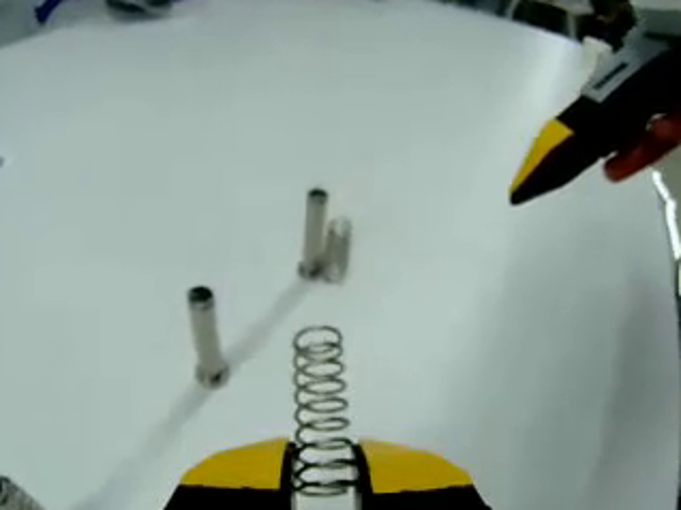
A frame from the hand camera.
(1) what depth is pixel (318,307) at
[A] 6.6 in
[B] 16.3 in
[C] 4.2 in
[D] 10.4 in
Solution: D
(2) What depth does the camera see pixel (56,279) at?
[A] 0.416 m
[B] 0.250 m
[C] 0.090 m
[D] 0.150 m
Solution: B
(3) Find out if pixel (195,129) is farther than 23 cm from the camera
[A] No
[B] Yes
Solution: B
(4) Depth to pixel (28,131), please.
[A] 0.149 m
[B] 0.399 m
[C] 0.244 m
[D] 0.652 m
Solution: B
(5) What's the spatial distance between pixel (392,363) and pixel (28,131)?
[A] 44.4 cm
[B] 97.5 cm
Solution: A
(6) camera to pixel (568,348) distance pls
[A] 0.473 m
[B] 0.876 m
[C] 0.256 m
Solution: C
